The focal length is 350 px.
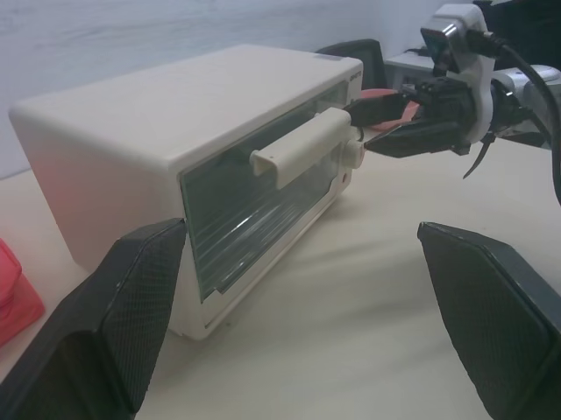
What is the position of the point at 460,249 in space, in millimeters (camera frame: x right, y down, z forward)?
(42, 9, 80)

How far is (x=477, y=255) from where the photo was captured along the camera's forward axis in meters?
0.074

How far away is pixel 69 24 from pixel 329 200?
18.62 inches

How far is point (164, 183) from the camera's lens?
19.5 centimetres

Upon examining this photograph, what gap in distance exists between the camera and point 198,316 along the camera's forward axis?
262 mm

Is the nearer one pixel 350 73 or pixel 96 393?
pixel 96 393

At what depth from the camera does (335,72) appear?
1.100ft

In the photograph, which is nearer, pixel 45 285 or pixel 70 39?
pixel 45 285

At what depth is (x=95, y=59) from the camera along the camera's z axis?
559mm

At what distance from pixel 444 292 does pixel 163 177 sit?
0.156 metres

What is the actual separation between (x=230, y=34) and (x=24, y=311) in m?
0.641

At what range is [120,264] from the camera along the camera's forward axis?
0.224ft

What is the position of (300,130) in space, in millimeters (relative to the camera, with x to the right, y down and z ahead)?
(16, -64, 272)

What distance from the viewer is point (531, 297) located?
61 mm

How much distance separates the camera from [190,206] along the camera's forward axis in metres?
0.226

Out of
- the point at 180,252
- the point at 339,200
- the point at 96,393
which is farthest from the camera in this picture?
the point at 339,200

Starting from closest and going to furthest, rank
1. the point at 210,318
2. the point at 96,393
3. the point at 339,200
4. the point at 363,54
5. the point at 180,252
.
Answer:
1. the point at 96,393
2. the point at 180,252
3. the point at 210,318
4. the point at 339,200
5. the point at 363,54

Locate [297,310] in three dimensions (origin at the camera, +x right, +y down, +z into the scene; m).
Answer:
(0.016, 0.095, 0.331)

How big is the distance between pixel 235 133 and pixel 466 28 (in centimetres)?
19.5

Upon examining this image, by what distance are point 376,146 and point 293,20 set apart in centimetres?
67.3

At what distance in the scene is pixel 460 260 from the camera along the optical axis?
8.0 centimetres

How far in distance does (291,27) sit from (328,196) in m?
0.595

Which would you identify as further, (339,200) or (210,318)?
(339,200)
